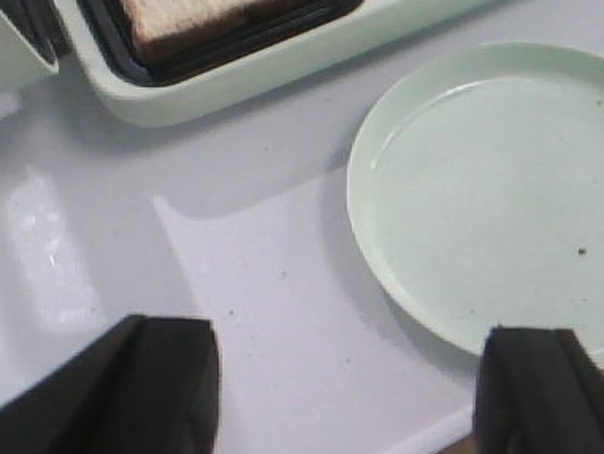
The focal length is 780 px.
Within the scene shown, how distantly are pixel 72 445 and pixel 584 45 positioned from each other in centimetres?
41.1

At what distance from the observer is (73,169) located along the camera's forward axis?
41.3cm

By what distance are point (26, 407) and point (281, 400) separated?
26.6 centimetres

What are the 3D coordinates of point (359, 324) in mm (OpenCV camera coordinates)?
(26, 45, 360)

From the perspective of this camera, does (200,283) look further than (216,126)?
No

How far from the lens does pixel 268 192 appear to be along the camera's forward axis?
0.397 meters

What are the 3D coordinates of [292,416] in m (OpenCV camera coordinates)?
(-0.004, 0.082, 0.343)

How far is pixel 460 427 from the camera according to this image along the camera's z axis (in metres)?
0.336

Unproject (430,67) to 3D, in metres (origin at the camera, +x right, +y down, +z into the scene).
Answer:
(0.068, -0.084, 0.404)

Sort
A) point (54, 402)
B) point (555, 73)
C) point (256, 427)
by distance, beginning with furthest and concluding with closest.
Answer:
point (555, 73), point (256, 427), point (54, 402)

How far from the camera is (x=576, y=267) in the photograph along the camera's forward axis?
1.185 feet

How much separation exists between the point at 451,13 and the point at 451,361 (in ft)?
0.614

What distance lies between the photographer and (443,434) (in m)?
0.336

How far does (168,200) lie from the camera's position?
0.400m

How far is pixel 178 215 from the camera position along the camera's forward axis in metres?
0.395

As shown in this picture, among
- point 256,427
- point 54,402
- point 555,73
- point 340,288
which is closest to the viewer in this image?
point 54,402

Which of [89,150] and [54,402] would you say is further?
[89,150]

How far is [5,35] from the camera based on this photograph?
295 millimetres

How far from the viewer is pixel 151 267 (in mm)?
383

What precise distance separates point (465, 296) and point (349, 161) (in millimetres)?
85

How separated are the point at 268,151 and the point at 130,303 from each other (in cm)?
10.4

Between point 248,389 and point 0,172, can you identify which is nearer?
point 248,389

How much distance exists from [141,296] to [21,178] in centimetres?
9.7
